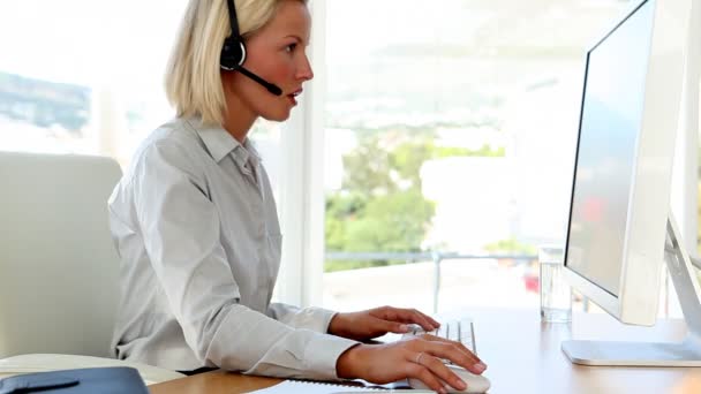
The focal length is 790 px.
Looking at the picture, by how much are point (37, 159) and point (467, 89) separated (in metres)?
3.41

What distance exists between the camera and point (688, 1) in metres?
0.85

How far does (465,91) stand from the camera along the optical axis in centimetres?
444

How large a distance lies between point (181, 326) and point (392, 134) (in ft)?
11.3

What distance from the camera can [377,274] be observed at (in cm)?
418

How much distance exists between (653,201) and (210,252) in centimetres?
55

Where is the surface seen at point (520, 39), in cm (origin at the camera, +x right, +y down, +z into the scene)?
(92, -85, 429)

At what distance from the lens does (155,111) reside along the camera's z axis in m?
2.37

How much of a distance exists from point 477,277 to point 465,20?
1.37 m

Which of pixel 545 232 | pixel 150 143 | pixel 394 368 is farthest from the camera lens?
pixel 545 232

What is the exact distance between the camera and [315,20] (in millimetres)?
2615

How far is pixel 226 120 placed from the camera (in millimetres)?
1334

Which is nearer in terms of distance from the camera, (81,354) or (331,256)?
(81,354)

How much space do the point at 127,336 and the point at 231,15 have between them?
0.53 metres

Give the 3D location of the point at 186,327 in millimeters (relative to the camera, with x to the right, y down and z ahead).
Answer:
(-215, 172, 1040)

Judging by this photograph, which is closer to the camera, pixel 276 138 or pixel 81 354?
pixel 81 354

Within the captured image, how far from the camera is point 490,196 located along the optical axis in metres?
4.32

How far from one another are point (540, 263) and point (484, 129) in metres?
3.03

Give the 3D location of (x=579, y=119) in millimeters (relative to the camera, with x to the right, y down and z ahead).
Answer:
(377, -128, 1308)

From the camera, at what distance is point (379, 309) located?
131 centimetres

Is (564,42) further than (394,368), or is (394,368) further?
(564,42)

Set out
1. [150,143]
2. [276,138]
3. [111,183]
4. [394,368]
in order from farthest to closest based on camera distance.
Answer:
[276,138] > [111,183] > [150,143] > [394,368]

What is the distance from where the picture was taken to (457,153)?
447 centimetres
